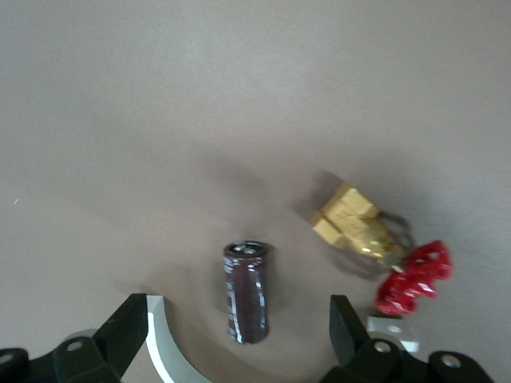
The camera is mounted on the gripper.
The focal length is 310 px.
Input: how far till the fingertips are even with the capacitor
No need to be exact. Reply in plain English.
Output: Along the gripper's pointing direction, the capacitor lies ahead of the fingertips by 3 centimetres.
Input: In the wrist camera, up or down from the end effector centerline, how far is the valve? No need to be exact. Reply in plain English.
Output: The up/down offset of the valve from the tool axis, in the tool frame, is 3 centimetres up.
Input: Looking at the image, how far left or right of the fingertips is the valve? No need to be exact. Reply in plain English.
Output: Lining my fingers up with the valve takes a sideways move of 8 centimetres to the right.
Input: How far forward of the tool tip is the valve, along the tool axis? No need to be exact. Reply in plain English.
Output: In the gripper's forward direction, the gap from the tips to the valve measures 2 centimetres.
